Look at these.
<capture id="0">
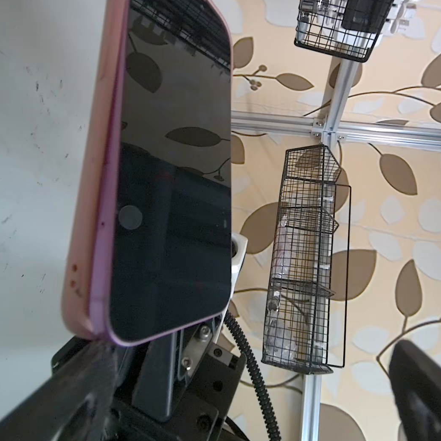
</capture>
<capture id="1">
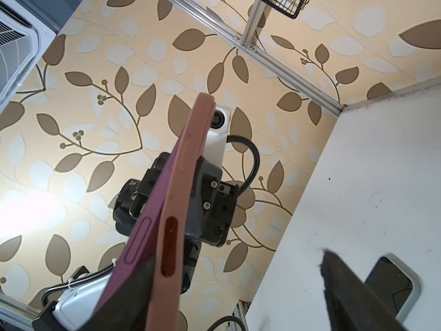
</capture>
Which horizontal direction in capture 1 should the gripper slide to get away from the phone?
left
